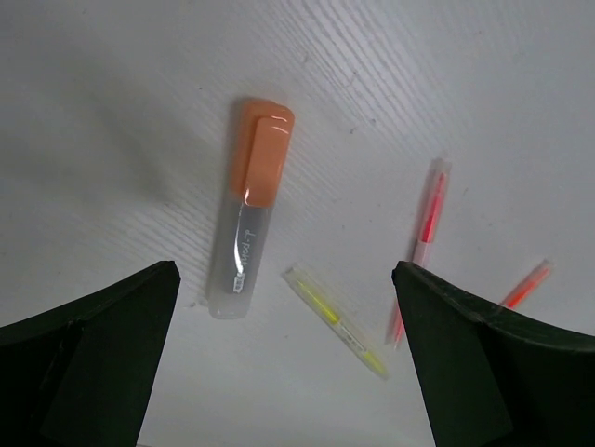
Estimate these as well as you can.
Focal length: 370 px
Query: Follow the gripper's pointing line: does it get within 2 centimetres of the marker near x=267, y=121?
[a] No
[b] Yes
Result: [a] No
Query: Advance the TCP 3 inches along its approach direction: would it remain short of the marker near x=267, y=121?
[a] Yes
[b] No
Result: [b] No
